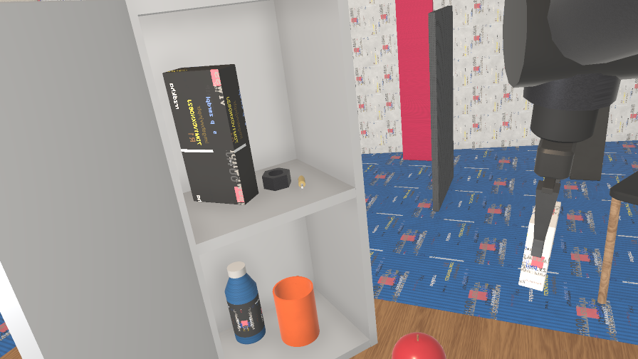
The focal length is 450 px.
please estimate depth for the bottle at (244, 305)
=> 73.9 cm.
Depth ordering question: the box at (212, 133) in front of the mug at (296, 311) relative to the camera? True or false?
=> True.
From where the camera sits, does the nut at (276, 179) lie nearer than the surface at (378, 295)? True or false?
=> True.
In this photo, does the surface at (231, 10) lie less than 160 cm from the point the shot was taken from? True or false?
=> True.
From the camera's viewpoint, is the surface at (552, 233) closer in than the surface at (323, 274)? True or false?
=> True.
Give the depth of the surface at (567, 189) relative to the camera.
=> 255.9 cm.
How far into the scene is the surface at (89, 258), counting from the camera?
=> 33.6 cm.
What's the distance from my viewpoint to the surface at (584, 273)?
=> 184.1 cm.
